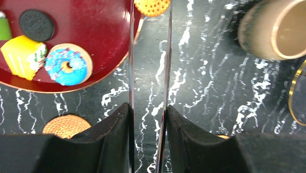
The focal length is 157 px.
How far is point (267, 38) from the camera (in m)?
0.230
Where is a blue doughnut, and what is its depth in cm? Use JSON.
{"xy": [67, 65], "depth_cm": 25.7}
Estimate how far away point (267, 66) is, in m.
0.345
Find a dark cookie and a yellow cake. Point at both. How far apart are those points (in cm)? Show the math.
Dark cookie: pixel (36, 24), depth ≈ 23.0 cm
Yellow cake: pixel (22, 55), depth ≈ 21.6 cm
Offset across the image ≈ 5.0 cm
Depth offset = 23.0 - 21.6 = 1.4 cm
Total distance = sqrt(offset across the image^2 + depth offset^2) = sqrt(5.0^2 + 1.4^2) = 5.2 cm
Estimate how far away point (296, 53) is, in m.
0.244
